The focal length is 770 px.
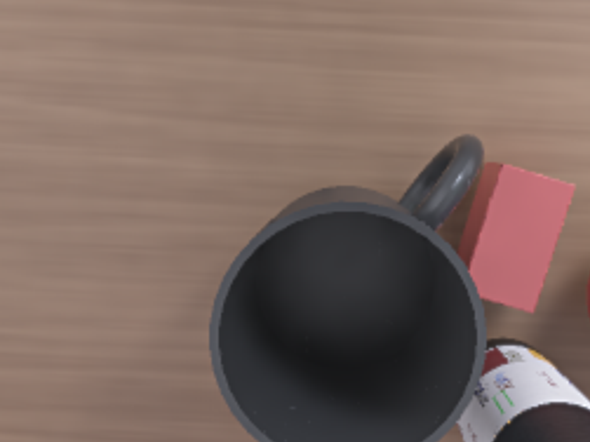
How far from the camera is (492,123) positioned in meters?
0.342

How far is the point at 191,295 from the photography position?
357mm

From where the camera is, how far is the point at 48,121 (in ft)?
1.161

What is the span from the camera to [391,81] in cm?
34.3

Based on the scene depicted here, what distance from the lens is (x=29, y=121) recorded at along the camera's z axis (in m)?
0.354

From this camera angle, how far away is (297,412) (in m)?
0.281

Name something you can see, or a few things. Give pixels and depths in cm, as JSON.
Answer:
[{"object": "block", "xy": [513, 233], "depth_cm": 31.1}, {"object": "mug", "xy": [353, 323], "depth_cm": 35.0}]
